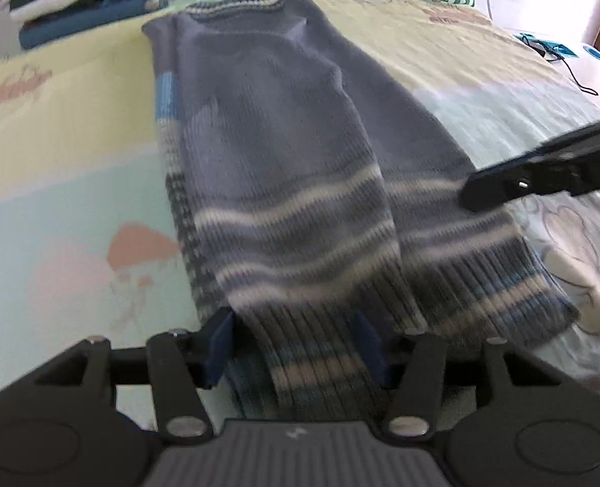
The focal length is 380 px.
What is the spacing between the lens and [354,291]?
17.0 centimetres

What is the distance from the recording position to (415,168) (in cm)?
22.8

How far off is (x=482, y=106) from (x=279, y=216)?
0.25 meters

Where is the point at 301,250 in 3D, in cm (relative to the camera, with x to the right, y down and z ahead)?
(0.1, 0.3, 18.4)

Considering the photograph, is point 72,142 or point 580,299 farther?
point 72,142

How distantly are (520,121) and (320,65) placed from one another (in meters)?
0.20

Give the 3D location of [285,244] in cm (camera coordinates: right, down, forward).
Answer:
(-0.7, 0.0, 18.6)

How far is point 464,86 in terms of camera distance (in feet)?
1.09

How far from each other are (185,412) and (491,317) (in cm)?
15.8

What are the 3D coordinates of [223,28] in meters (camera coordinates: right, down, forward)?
(-0.086, -0.241, 0.371)

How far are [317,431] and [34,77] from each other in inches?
18.79

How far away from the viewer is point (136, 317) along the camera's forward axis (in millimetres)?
180

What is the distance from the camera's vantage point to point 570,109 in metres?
0.33

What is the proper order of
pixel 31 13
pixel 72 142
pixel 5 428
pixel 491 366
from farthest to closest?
pixel 31 13, pixel 72 142, pixel 491 366, pixel 5 428

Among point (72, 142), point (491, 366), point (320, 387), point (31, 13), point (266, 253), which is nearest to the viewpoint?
point (491, 366)

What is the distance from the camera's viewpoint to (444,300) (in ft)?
0.58

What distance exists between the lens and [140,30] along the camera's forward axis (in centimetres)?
39.5

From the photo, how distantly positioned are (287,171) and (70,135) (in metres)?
0.20

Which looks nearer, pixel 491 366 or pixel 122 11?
pixel 491 366

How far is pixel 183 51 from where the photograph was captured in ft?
1.01

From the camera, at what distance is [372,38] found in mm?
385

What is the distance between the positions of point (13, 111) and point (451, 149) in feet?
1.35

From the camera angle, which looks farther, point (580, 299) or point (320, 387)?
point (580, 299)
